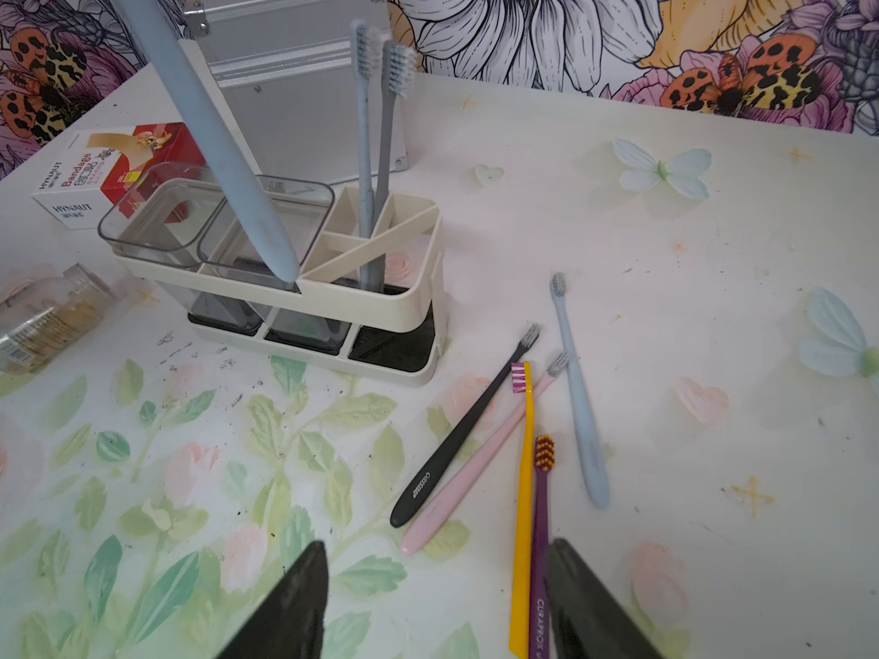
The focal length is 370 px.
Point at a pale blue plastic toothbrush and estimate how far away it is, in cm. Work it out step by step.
Location: (590, 451)
Opposite edges: (556, 273), (601, 508)
Span in pixels = √((601 - 556)² + (508 - 273)²) = 239 px
Actual span ≈ 18.4 cm
Depth = focal length × actual span / span in pixels = 370 × 18.4 / 239 = 28.5 cm
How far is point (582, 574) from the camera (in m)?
0.079
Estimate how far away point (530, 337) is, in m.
0.311
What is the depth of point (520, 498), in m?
0.253
